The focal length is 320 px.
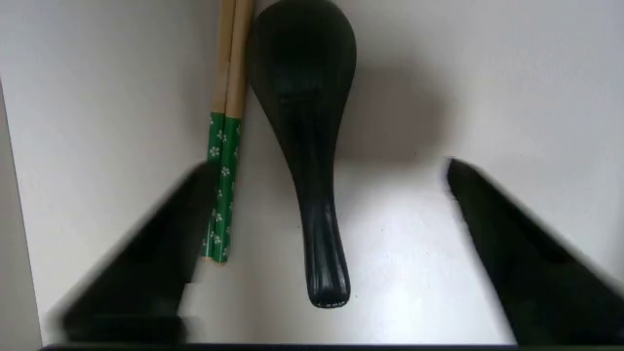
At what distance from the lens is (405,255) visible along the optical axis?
17.3 cm

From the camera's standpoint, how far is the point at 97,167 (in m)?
0.161

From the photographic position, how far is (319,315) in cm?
18.1

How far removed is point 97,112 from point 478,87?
184 millimetres

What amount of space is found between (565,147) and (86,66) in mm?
237

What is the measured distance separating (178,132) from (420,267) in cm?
14.6

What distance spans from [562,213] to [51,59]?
26.5 centimetres

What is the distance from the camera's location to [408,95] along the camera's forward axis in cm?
15.0

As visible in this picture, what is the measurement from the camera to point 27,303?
0.575 feet

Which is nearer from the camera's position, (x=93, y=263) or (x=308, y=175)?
(x=308, y=175)

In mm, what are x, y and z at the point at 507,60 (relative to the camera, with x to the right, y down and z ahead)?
(92, -54, 147)

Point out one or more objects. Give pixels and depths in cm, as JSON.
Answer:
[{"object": "spoon", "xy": [296, 88], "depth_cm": 11.7}, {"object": "chopsticks", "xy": [226, 127], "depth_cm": 14.7}, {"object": "drawer", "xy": [487, 79], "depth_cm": 14.9}]

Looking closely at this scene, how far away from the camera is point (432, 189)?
0.539 ft

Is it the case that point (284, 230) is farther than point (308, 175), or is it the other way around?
point (284, 230)

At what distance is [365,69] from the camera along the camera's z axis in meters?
0.147

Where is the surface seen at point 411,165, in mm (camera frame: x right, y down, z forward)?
(52, -6, 160)

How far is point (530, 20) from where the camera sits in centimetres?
14.1
